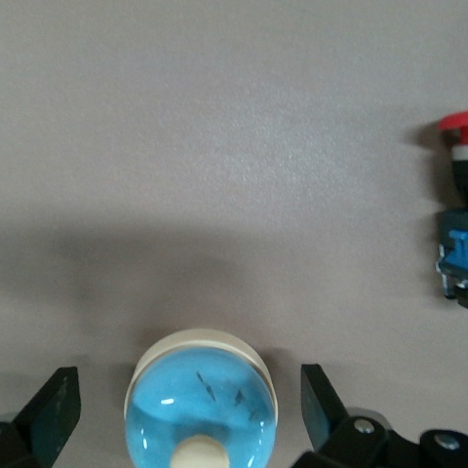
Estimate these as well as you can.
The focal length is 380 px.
The horizontal offset in the image from the tool tip to the bell at (x=201, y=404) is 0.2 inches right.
